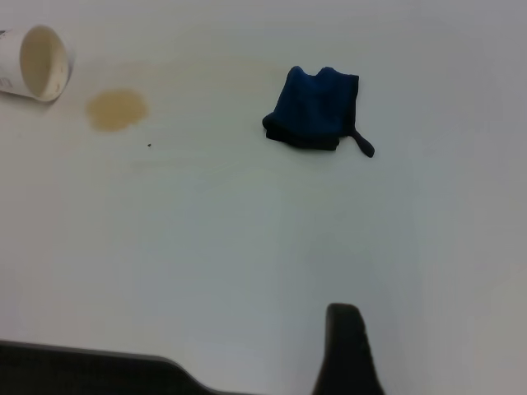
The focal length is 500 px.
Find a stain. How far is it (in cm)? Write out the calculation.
Pixel: (118, 108)
Endpoints: (88, 120), (143, 96)
Span in pixels = sqrt((143 - 88)**2 + (120 - 96)**2) = 60 px
Real span ~ 7.4 cm
Distance from the camera = focal length * real span / span in pixels = 500 * 7.4 / 60 = 61.7 cm
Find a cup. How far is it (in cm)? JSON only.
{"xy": [37, 62], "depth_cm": 61.8}
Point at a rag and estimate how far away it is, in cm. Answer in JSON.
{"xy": [314, 109], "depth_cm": 60.8}
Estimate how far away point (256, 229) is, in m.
0.535
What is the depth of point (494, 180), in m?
0.566
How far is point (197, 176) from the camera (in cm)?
57.1
